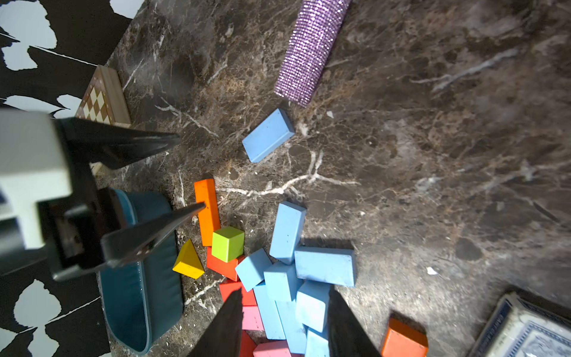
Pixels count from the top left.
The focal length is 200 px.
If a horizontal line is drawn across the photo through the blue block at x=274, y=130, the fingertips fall below it.
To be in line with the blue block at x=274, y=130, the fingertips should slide 11 mm left.
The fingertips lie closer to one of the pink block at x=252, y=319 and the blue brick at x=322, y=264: the blue brick.
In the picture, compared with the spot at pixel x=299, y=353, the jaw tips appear higher.
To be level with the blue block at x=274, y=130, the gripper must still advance 158 mm.
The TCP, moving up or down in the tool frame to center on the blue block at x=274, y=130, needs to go 38 mm up.
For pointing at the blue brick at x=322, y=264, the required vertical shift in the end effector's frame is down.
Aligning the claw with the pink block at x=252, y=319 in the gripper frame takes 39 mm left and 170 mm down.
